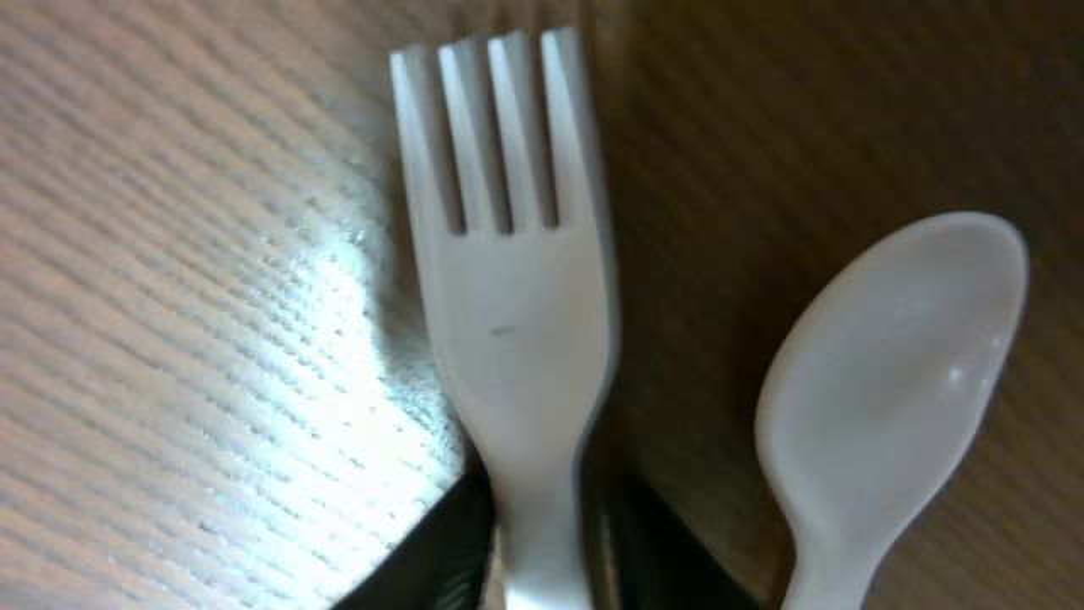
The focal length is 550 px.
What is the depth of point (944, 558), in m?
0.10
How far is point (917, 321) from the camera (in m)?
0.07
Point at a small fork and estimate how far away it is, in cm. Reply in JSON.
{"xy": [514, 244], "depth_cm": 7.2}
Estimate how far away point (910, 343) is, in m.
0.07
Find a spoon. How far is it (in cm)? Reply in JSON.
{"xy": [890, 358], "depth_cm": 7.4}
